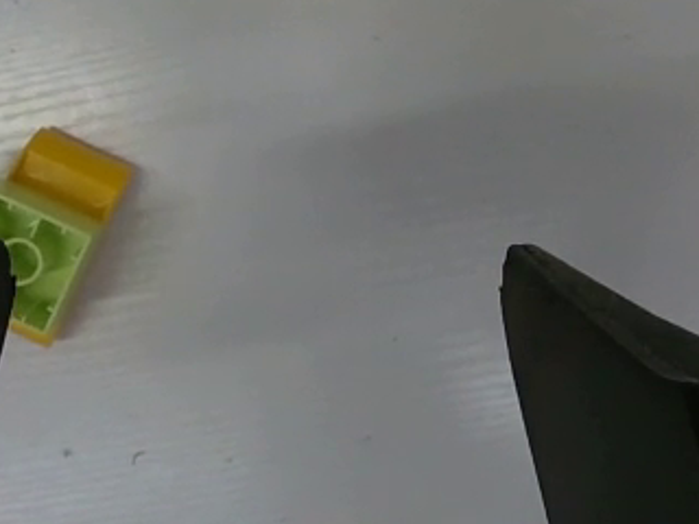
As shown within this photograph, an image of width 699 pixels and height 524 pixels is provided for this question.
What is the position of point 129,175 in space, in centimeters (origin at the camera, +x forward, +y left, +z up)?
(26.7, 7.0, 2.7)

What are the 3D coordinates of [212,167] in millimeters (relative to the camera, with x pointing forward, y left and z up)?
(271, 44, 30)

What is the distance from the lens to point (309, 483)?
0.30 m

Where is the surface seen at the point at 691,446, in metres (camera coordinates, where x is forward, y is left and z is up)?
(0.085, -0.032, -0.017)

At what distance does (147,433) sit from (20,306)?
7.2 cm

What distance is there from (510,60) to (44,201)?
0.15 m

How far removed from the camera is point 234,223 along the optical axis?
276mm

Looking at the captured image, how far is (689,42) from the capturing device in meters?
0.28

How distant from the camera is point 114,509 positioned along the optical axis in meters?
0.29

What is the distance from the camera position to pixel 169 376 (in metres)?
0.28

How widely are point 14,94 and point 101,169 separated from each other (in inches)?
1.52

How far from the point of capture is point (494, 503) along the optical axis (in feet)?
1.01

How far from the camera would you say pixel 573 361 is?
11.7 cm

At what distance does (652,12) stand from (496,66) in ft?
0.18

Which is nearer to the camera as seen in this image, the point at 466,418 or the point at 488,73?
the point at 488,73

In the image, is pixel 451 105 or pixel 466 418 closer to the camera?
pixel 451 105

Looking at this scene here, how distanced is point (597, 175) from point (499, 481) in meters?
0.11

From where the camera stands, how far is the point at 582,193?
0.29 metres

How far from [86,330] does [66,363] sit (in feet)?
0.04

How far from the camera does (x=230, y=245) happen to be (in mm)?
277
